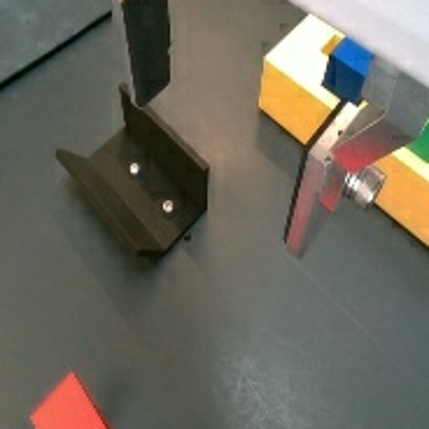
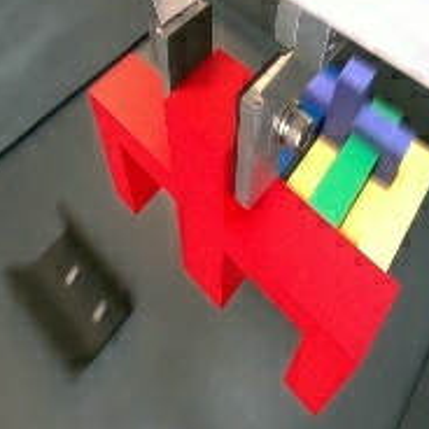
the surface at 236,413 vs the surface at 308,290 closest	surface at 308,290
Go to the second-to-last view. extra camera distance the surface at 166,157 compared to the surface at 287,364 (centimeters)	6
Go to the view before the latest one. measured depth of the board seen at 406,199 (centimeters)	34
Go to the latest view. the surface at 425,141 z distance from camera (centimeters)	53
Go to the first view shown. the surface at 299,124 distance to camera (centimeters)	39
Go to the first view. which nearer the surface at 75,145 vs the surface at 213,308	surface at 213,308
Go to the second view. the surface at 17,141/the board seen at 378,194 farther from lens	surface at 17,141
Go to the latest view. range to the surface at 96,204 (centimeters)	47
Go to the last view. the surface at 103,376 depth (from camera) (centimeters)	38
